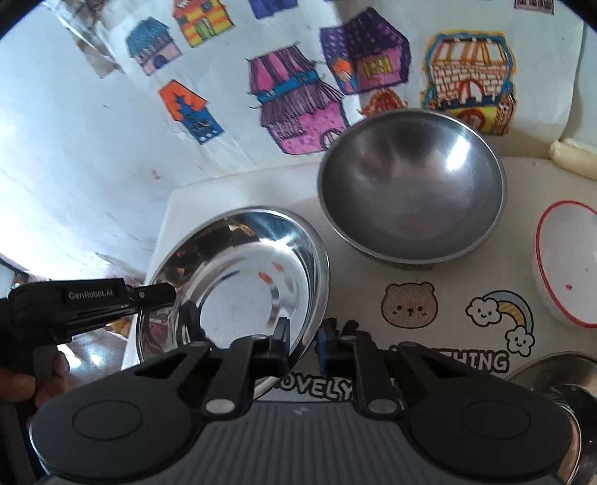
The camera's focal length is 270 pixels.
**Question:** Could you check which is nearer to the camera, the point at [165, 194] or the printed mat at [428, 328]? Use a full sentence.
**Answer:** Out of the point at [165, 194] and the printed mat at [428, 328], closest to the camera is the printed mat at [428, 328].

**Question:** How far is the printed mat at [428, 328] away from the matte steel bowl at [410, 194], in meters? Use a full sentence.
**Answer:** distance from the printed mat at [428, 328] to the matte steel bowl at [410, 194] is roughly 0.094m

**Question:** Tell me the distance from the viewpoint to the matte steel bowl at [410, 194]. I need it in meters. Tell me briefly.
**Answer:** The matte steel bowl at [410, 194] sits 0.182m from the camera.

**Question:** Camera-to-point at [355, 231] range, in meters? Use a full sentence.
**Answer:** From where the picture was taken, the point at [355, 231] is about 0.168m away.

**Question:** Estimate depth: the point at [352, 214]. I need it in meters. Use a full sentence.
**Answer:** From the viewpoint of this photo, the point at [352, 214] is 0.177m away.

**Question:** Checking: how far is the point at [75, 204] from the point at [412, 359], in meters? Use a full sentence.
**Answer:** The actual distance between the point at [75, 204] and the point at [412, 359] is close to 0.629m.

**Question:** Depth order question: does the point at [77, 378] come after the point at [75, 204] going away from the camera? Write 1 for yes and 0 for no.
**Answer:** 1

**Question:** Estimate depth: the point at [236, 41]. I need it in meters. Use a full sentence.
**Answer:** From where the picture was taken, the point at [236, 41] is about 0.153m away.

